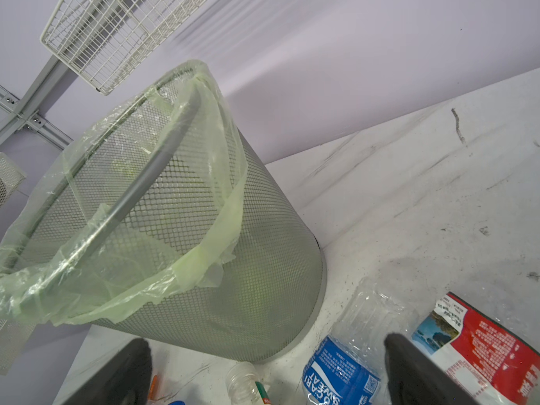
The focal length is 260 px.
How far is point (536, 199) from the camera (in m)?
0.28
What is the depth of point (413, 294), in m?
0.30
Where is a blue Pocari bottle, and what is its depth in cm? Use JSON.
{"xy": [345, 369], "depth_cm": 24.2}
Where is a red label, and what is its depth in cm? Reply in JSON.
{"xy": [504, 359], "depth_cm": 19.4}
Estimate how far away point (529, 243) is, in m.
0.26
